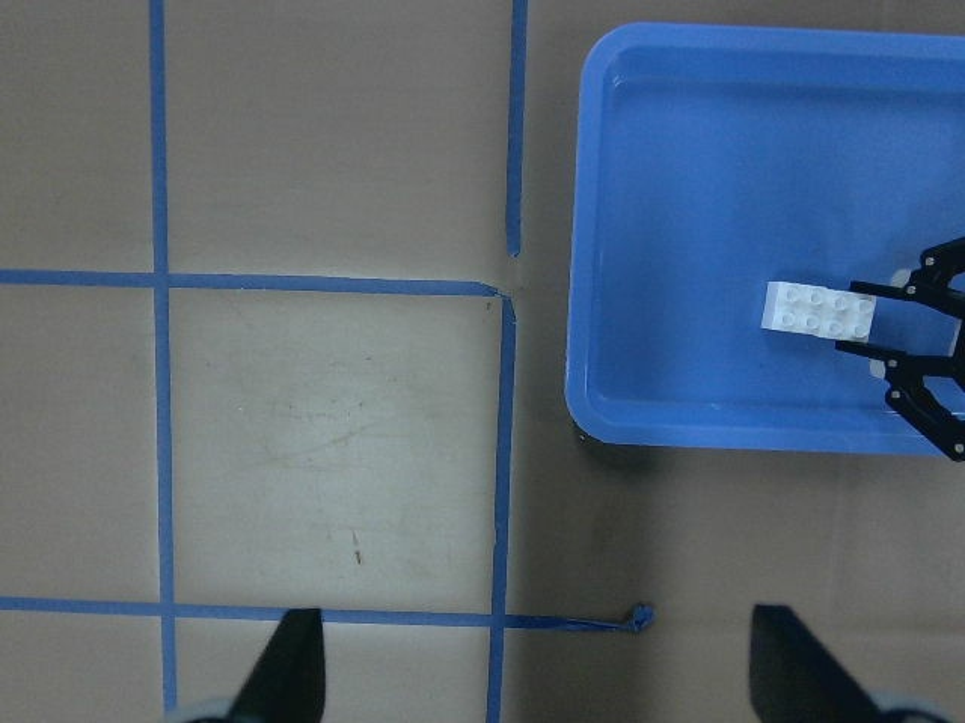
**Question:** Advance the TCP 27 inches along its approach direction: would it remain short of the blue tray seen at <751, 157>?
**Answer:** No.

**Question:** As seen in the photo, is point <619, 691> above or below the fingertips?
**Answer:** Below.

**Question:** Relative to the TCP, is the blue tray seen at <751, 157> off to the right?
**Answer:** Yes.

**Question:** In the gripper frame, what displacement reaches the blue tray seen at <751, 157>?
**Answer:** Right: 6.5 inches; up: 6.4 inches; forward: 12.8 inches.

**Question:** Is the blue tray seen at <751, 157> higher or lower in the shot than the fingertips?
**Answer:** Higher.

